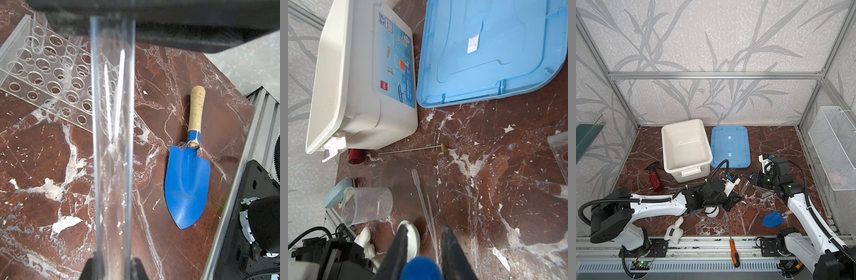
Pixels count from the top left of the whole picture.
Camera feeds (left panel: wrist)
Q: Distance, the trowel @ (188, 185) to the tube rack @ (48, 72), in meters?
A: 0.214 m
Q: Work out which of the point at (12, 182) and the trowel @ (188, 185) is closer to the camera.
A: the point at (12, 182)
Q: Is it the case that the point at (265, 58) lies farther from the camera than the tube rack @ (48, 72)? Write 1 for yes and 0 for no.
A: 1
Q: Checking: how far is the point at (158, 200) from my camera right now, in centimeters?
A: 25.6 cm
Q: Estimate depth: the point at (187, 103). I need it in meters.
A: 0.362 m
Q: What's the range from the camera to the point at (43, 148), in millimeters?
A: 210 mm
